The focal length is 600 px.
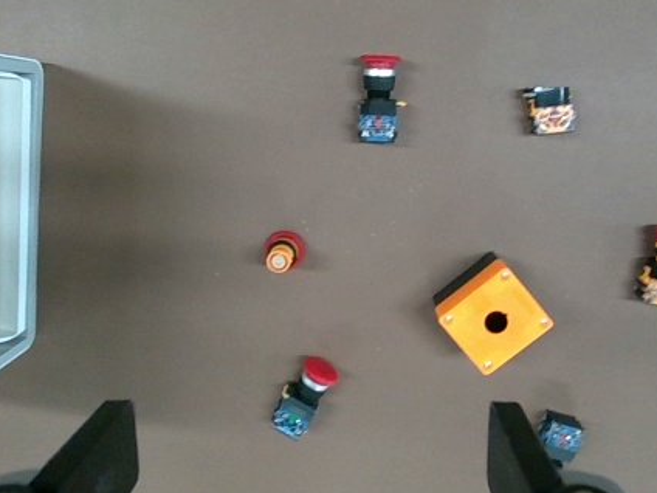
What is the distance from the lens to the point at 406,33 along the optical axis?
0.540 meters

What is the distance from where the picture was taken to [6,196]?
55.7cm

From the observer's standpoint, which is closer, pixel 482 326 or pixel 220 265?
pixel 482 326

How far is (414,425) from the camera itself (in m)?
0.630

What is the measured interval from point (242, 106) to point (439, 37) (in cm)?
19.4

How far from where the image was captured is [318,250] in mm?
593

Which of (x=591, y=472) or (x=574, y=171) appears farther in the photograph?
(x=591, y=472)

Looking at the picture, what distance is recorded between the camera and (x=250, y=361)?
62.5cm

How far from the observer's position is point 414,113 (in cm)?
55.7

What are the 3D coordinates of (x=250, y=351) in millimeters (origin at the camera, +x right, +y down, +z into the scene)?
(-79, 106, 623)

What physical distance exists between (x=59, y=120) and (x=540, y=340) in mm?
518

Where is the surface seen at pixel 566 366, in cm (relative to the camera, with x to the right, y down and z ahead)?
(24.3, 12.2, 60.5)

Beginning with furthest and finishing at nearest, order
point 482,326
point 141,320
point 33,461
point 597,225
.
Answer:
point 33,461 → point 141,320 → point 597,225 → point 482,326

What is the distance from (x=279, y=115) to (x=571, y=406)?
0.418 metres

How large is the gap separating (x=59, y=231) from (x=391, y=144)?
13.27 inches

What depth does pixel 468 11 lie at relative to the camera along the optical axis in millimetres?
532

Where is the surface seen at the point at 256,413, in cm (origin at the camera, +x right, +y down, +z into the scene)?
(-7.4, 17.3, 63.8)

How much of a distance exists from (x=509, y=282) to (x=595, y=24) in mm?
251

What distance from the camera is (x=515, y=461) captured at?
123mm

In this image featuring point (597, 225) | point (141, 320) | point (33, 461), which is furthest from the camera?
point (33, 461)

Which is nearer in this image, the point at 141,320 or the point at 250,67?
the point at 250,67

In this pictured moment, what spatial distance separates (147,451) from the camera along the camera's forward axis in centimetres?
65.6

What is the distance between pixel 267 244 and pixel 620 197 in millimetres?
346
